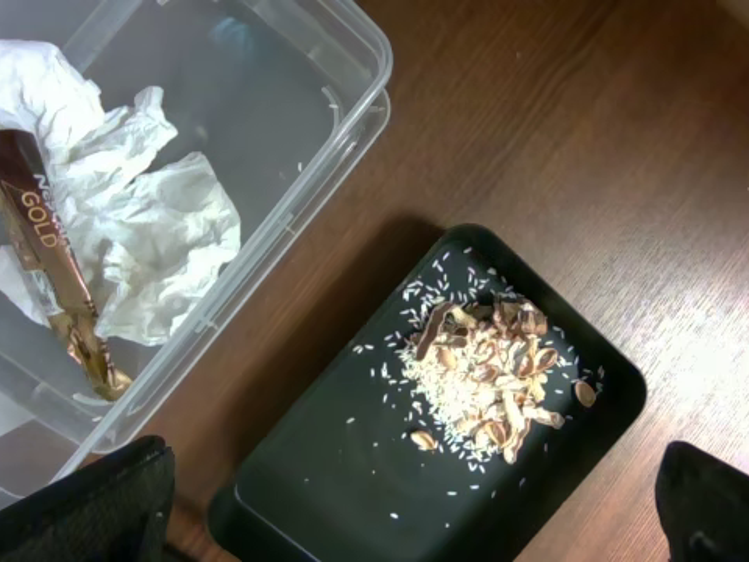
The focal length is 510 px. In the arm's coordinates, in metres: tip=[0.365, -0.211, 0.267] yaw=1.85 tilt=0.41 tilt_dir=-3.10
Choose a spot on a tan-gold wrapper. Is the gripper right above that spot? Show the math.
Tan-gold wrapper: pixel (2, 150)
Spot straight below the gripper: (375, 317)
Error right in the image ≈ -0.207 m
Error up in the image ≈ 0.098 m
Image right, in the arm's axes = (cos(yaw), sin(yaw)) = (cos(1.85), sin(1.85)) = (-0.276, 0.961)
Image up, in the arm's axes = (-sin(yaw), cos(yaw)) = (-0.961, -0.276)
Move = error right × image right + error up × image up = -0.207 × (-0.276, 0.961) + 0.098 × (-0.961, -0.276) = (-0.037, -0.226) m
New position = tip + move = (0.365, -0.211) + (-0.037, -0.226) = (0.328, -0.437) m
Distance to move = √((-0.037)² + (-0.226)²) = 0.229 m
Lined up (within 0.02 m)? 0.229 ≥ 0.02, so no
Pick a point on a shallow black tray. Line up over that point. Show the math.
Shallow black tray: pixel (317, 490)
Spot straight below the gripper: (375, 317)
Error right in the image ≈ -0.041 m
Error up in the image ≈ -0.129 m
Image right, in the arm's axes = (cos(yaw), sin(yaw)) = (cos(1.85), sin(1.85)) = (-0.276, 0.961)
Image up, in the arm's axes = (-sin(yaw), cos(yaw)) = (-0.961, -0.276)
Move = error right × image right + error up × image up = -0.041 × (-0.276, 0.961) + (-0.129) × (-0.961, -0.276) = (0.135, -0.004) m
New position = tip + move = (0.365, -0.211) + (0.135, -0.004) = (0.500, -0.215) m
Distance to move = √(0.135² + (-0.004)²) = 0.135 m
Lined up before moving (within 0.02 m)? 0.135 ≥ 0.02, so no
